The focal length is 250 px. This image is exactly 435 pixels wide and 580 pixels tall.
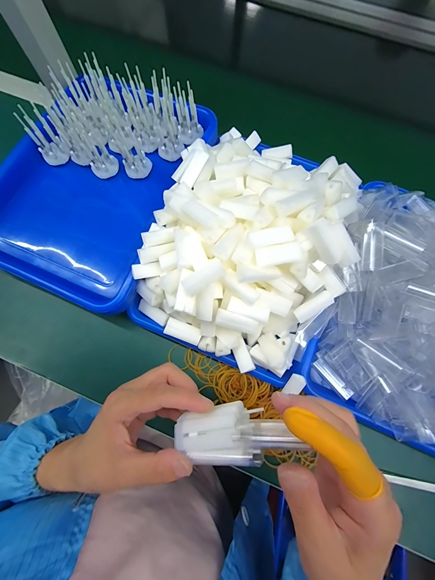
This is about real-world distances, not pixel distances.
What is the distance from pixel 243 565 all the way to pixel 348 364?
23.8cm

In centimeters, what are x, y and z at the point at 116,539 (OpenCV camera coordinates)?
(-8.4, 20.7, 20.8)

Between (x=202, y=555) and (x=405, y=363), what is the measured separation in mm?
286

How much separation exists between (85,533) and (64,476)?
0.045 metres

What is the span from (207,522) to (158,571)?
9.8 cm

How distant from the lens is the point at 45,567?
0.569ft

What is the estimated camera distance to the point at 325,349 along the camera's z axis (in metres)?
0.320

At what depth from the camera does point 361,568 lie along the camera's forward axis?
0.476ft

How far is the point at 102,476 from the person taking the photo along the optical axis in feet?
0.627

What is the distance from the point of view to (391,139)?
5.122ft

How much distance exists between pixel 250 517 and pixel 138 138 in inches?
21.57

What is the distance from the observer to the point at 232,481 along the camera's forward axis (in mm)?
460

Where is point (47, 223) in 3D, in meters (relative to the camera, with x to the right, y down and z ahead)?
(-0.265, -0.103, 0.392)

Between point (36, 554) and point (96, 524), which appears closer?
point (36, 554)

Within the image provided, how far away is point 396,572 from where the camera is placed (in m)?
0.473

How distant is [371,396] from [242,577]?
22.4 cm

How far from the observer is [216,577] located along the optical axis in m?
0.221

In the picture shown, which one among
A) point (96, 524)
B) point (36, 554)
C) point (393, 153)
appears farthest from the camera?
point (393, 153)

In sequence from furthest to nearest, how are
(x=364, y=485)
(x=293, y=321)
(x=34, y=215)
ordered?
(x=34, y=215) → (x=293, y=321) → (x=364, y=485)

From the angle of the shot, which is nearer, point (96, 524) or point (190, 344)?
point (96, 524)

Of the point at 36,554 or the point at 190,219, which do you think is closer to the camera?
the point at 36,554

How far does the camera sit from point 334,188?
281mm

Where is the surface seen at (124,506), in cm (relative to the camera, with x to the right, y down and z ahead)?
(-8.9, 20.6, 23.8)
